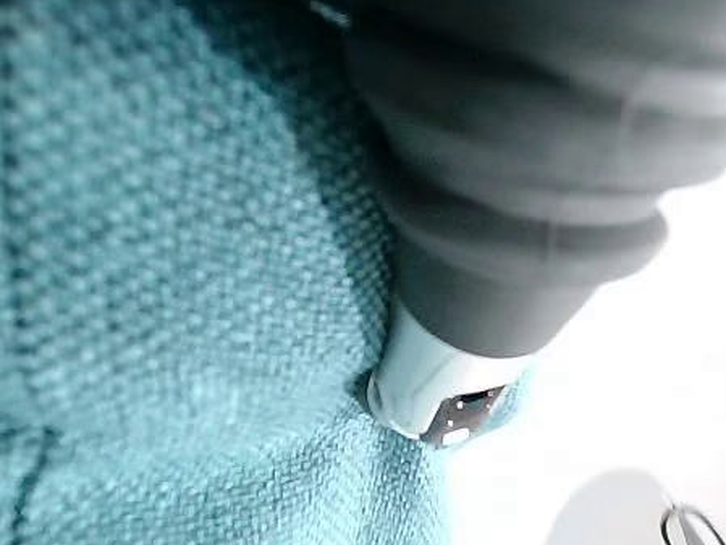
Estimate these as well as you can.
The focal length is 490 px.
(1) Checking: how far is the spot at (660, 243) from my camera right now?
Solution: 6.9 centimeters
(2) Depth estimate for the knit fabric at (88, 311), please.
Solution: 6.9 centimeters
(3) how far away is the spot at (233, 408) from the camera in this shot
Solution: 8.8 centimeters
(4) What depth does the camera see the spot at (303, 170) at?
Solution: 8.6 centimeters
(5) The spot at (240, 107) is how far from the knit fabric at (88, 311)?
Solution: 3.9 centimeters
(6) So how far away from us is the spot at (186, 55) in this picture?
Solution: 7.1 centimeters
